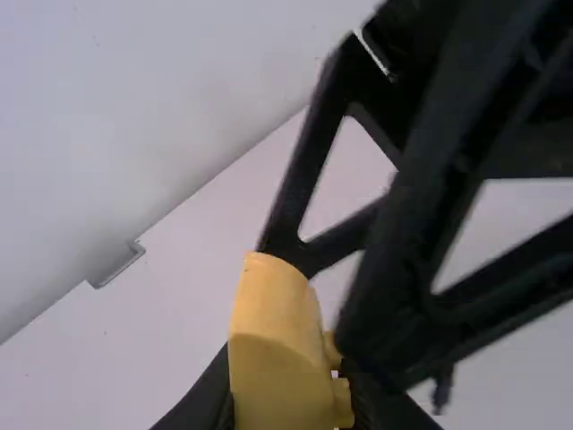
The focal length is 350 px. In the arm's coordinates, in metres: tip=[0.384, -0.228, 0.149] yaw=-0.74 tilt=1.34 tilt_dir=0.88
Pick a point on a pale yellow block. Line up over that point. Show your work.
Pale yellow block: pixel (278, 350)
Going straight down, the gripper lands at: (295, 345)
Offset right in the picture ~ 0.003 m
Offset up in the picture ~ -0.018 m
Picture right, in the arm's axes = (cos(yaw), sin(yaw)) = (cos(-0.74), sin(-0.74)) = (0.738, -0.674)
Picture up, in the arm's axes = (-sin(yaw), cos(yaw)) = (0.674, 0.738)
Move = offset right * picture right + offset up * picture up = 0.003 * (0.738, -0.674) + (-0.018) * (0.674, 0.738) = (-0.010, -0.015) m
Target = tip + move = (0.384, -0.228) + (-0.010, -0.015) = (0.374, -0.243) m
Length of the move = sqrt((-0.010)**2 + (-0.015)**2) = 0.018 m
Lined up before moving (within 0.02 m)? 0.018 < 0.02, so yes
